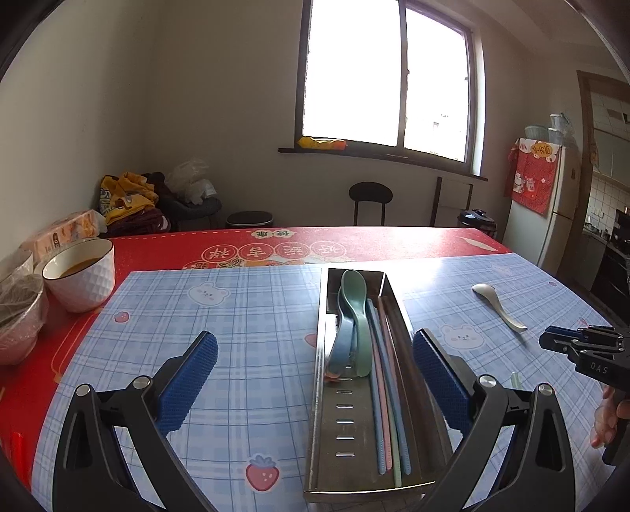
1. How far does the camera sit from the spot at column 246, row 143?
1) 111.0 cm
2) 215.6 cm
3) 29.4 cm
4) 57.2 cm
1
2. Calculate the distance from the spot at column 417, row 189 to the spot at column 357, row 166.
1) 45.7 cm
2) 79.8 cm
1
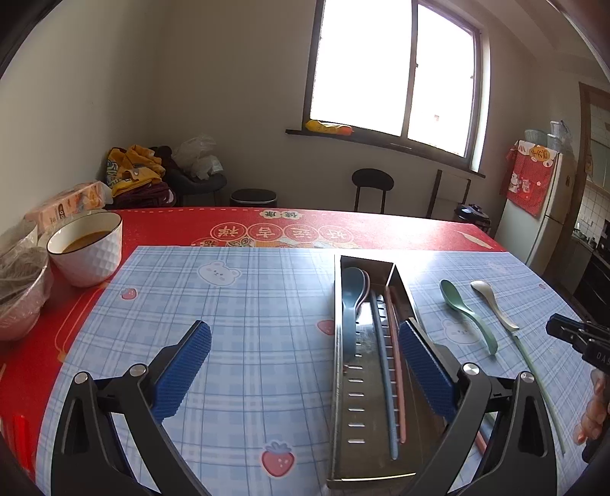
3. How far does the camera sit from the spot at column 279, row 371?
1) 20.1 cm
2) 6.0 cm
3) 11.0 cm
1
4. Calculate the distance from the spot at column 213, row 268 to the spot at column 434, row 313.
1) 9.1 cm
2) 33.2 cm
3) 63.2 cm
4) 17.4 cm
2
